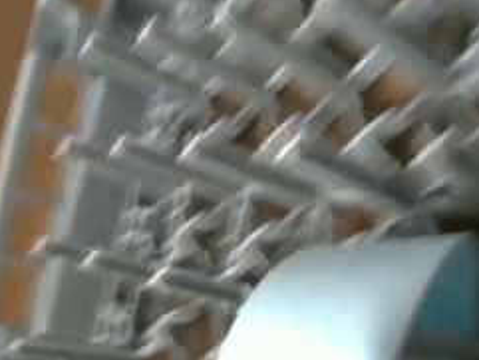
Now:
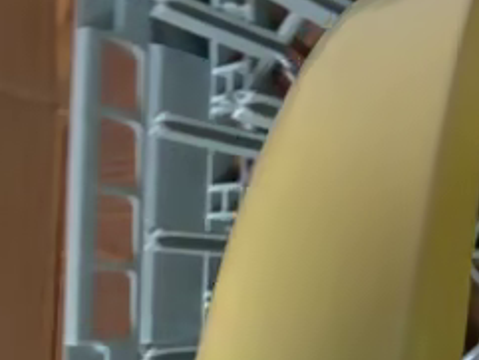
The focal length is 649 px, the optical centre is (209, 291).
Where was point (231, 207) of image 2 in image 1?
[141, 231]
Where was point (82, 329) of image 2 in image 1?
out of view
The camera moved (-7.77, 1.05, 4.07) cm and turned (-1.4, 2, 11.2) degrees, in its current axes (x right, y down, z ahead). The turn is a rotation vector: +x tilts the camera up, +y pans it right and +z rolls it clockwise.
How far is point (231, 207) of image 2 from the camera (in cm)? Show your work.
Same point in image 1: (141, 231)
Lens distortion: small
Corrected for the turn = (141, 231) rotated by (1.4, -2, -11.2) degrees = (106, 231)
Parallax in x = 106 - 231 = -125 px
Pixels from centre = 106 - 209 = -103 px
Depth = (focal length * move right - pixels from centre * move ahead) / parallax = (649 * (-7.77) - (-103) * 4.07) / (-125) = (-5042.73 - (-419.21)) / (-125) = -4623.52 / (-125) = 37.0 cm
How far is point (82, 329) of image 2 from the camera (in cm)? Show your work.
Same point in image 1: out of view, so can't triangulate
Depth by eye ~ 33.1 cm
